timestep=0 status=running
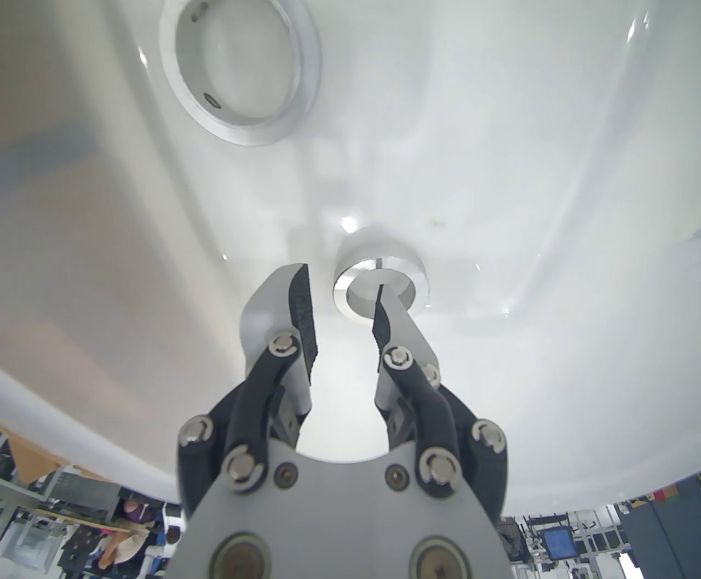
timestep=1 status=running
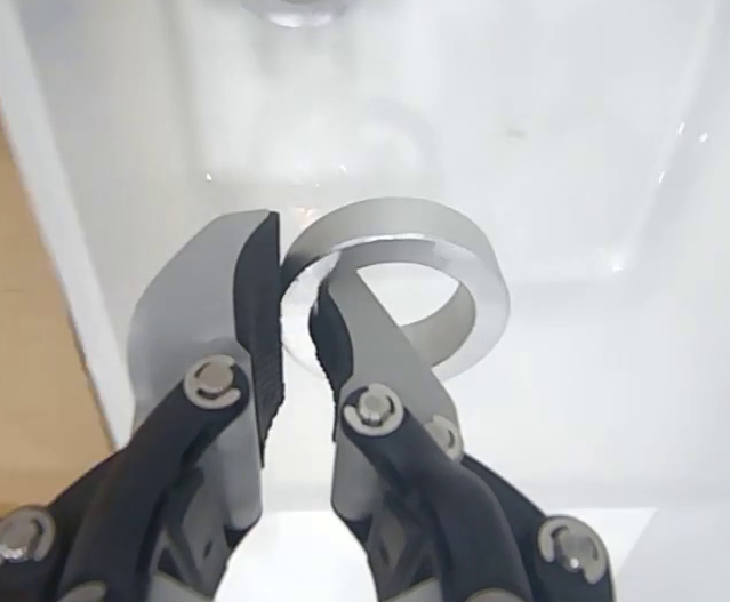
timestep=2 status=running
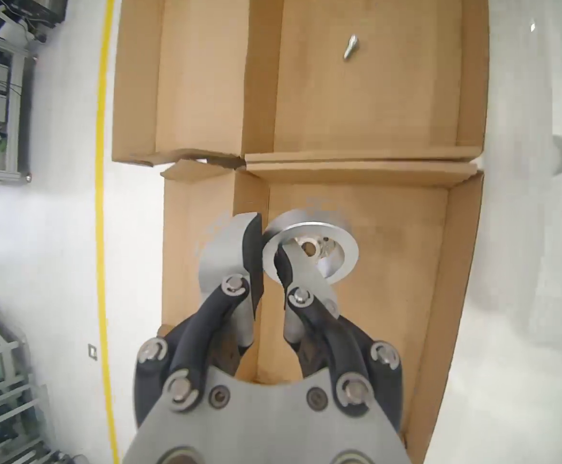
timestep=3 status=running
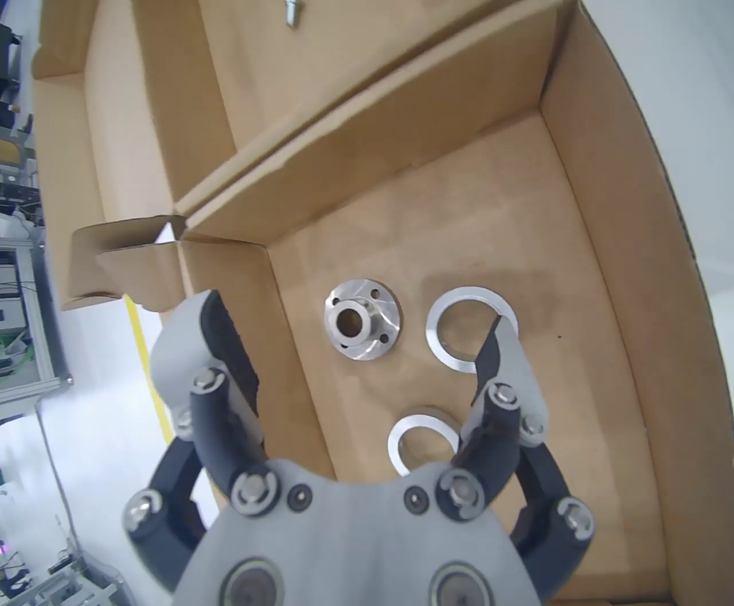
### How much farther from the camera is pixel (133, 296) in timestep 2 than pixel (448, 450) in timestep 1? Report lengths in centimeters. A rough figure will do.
137 centimeters

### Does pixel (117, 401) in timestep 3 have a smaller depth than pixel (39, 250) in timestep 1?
no

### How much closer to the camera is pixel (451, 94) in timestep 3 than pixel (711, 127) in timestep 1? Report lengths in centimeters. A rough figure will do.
8 centimeters

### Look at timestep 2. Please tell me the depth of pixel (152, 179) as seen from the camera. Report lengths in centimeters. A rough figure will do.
129 centimeters

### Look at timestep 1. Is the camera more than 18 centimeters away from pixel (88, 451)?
yes

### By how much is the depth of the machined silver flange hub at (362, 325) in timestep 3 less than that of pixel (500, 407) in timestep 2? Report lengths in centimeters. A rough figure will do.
6 centimeters

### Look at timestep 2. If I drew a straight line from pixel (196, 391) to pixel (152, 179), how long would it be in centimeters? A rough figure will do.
148 centimeters

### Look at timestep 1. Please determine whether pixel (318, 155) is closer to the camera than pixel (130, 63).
no

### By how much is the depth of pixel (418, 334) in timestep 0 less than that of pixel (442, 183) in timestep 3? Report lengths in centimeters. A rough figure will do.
6 centimeters

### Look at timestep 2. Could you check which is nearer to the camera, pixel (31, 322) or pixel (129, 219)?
pixel (129, 219)

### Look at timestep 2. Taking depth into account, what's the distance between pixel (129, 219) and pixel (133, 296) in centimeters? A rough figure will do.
52 centimeters

